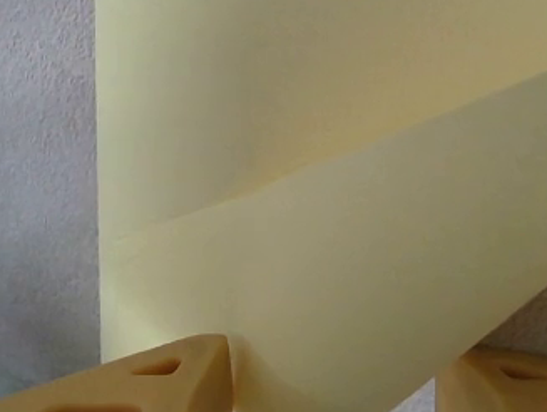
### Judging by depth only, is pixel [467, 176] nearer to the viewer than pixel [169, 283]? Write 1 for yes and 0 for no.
1

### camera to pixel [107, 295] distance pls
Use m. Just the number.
0.124

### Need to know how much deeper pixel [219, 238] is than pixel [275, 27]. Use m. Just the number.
0.022

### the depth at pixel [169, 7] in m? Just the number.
0.082

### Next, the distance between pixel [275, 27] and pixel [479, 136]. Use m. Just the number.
0.026

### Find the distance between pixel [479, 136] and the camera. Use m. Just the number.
0.068

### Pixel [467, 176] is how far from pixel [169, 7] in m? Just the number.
0.042

